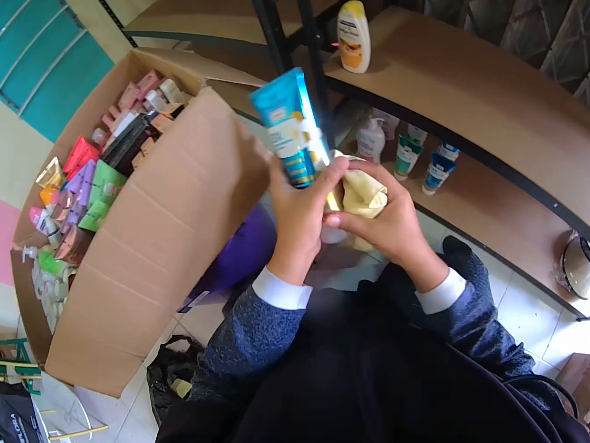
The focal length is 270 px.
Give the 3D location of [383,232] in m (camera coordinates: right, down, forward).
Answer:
(0.094, 0.012, 0.277)

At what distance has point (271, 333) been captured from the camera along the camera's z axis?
0.300m

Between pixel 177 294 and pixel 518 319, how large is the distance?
0.985 metres

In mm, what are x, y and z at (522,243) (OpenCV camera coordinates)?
(744, 78, 657)

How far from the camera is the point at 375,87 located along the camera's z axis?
50.4 centimetres

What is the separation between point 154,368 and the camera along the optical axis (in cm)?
81.1

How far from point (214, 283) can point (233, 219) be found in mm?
183

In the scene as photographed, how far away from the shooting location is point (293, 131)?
0.267m

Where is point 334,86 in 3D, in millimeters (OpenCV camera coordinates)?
(97, -355, 646)

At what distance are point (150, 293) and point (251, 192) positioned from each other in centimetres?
20.1

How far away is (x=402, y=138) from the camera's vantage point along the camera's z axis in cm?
65.7

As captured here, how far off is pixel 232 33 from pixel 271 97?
839 millimetres

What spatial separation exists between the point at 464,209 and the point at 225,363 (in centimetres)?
80.8

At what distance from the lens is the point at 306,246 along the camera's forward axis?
0.286 metres

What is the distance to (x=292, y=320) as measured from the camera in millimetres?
318

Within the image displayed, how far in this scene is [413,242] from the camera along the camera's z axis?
27.3cm

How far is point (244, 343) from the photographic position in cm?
29.2

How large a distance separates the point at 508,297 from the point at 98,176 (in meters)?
1.103
